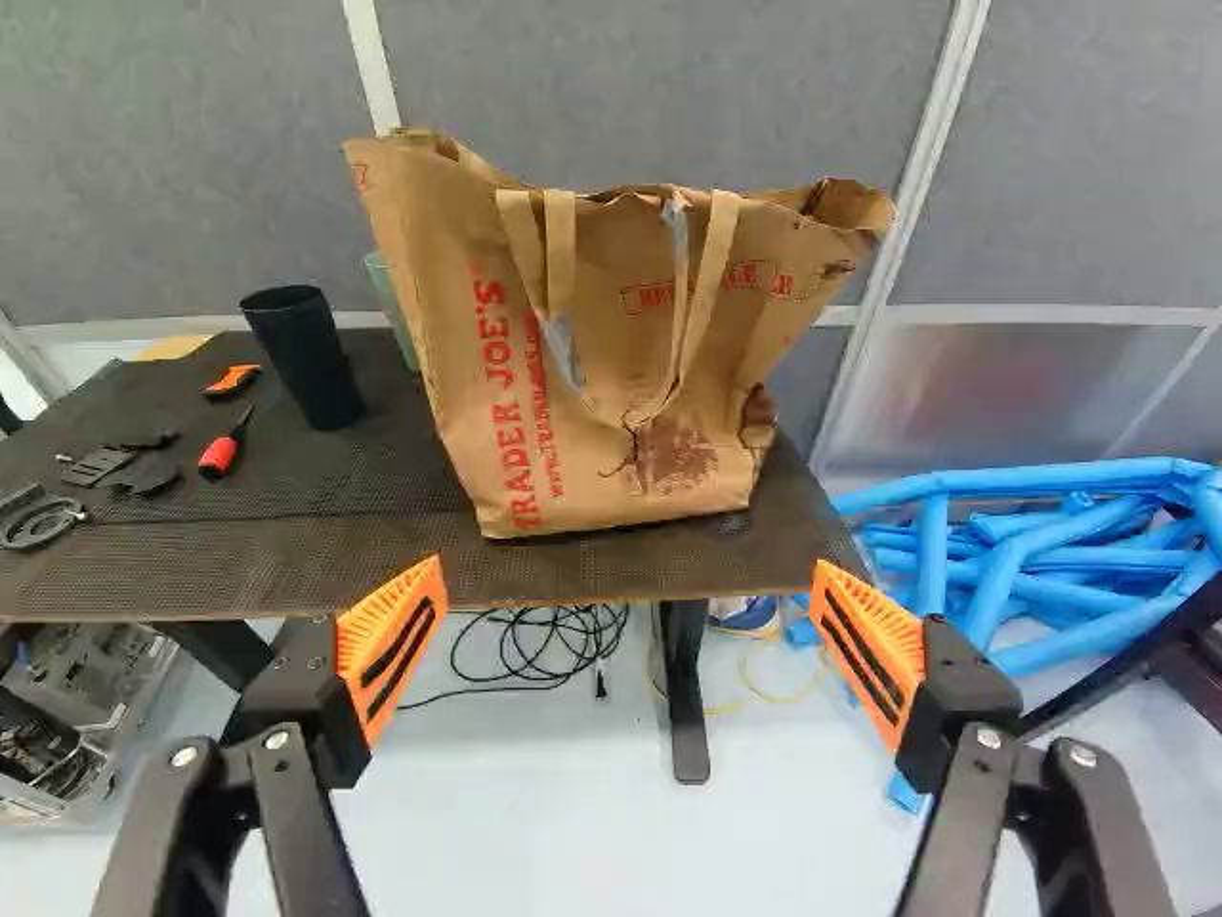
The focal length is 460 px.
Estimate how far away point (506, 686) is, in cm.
99.0
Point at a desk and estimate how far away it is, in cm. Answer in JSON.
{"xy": [251, 528], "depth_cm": 47.4}
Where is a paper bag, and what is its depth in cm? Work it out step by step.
Position in the image: (590, 381)
Edges: (577, 532), (617, 187)
Size in pixels = sqrt((617 - 577)**2 + (532 - 187)**2) = 347 px
Physical size ~ 29.0 cm
Distance from the camera = focal length * physical size / size in pixels = 460 * 29.0 / 347 = 38.4 cm
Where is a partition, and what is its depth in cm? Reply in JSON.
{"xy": [650, 77], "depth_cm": 65.7}
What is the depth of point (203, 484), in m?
0.524
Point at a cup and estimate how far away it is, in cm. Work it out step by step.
Position in the image: (302, 362)
Edges: (278, 370), (339, 340)
Size in pixels = sqrt((339 - 278)**2 + (370 - 340)**2) = 68 px
Physical size ~ 7.8 cm
Distance from the camera = focal length * physical size / size in pixels = 460 * 7.8 / 68 = 52.8 cm
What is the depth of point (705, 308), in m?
0.361
